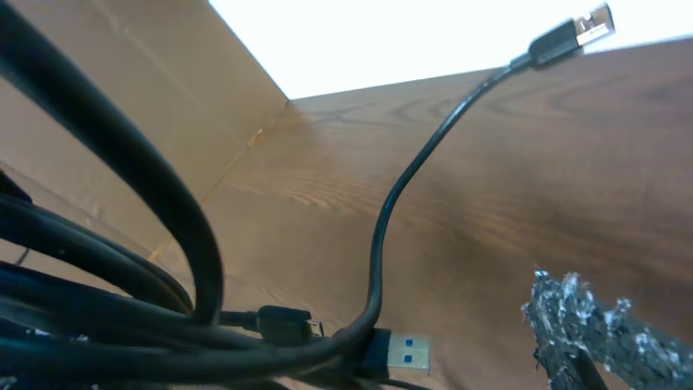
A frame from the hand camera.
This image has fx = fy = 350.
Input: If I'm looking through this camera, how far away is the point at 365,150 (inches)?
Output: 27.5 in from the camera.
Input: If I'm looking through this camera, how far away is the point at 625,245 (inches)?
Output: 13.2 in from the camera.
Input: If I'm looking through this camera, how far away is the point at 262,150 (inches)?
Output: 39.1 in from the camera.
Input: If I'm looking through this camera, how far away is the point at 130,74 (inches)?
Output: 33.7 in from the camera.
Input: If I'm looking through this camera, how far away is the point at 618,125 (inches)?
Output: 16.6 in from the camera.
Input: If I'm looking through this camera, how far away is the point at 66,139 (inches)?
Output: 31.1 in from the camera.
